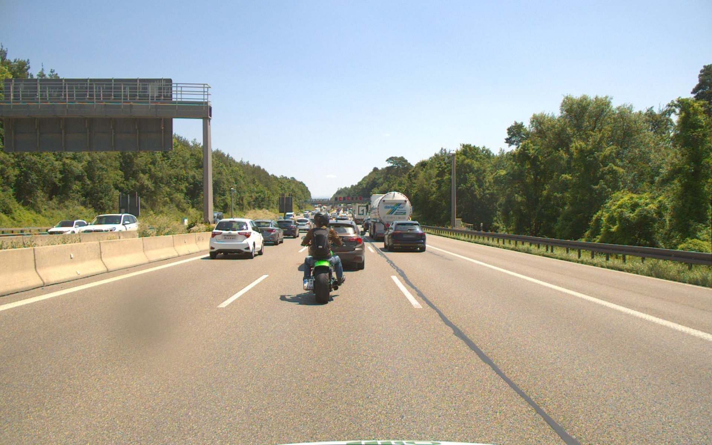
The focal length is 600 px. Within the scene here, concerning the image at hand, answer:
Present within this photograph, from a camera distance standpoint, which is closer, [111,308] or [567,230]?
[111,308]

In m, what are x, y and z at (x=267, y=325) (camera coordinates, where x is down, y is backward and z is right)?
(1.46, -8.59, -1.36)

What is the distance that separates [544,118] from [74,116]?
4032 cm

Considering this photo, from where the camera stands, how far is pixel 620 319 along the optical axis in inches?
374

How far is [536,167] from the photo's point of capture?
204ft

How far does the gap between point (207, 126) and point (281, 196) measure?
45.7m

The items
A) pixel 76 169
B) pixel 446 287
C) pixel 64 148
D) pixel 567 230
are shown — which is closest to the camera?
pixel 446 287

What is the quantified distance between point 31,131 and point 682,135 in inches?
1517

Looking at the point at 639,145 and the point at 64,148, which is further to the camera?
the point at 639,145

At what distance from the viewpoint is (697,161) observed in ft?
118

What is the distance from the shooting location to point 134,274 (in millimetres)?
16244

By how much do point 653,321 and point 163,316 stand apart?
25.2 ft

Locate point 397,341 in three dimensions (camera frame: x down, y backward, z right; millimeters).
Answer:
(1478, -7550, 453)

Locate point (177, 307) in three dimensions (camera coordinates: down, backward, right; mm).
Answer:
(1457, -10322, -3173)

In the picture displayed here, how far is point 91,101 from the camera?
34204 millimetres

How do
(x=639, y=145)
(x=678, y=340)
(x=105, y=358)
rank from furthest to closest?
(x=639, y=145)
(x=678, y=340)
(x=105, y=358)

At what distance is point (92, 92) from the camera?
3327 cm

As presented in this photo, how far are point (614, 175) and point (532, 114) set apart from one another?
11827 millimetres

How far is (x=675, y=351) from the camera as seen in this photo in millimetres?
7150

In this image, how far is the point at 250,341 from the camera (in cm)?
752

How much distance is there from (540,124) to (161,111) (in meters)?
37.0

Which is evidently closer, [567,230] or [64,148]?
[64,148]

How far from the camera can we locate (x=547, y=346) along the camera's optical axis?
292 inches
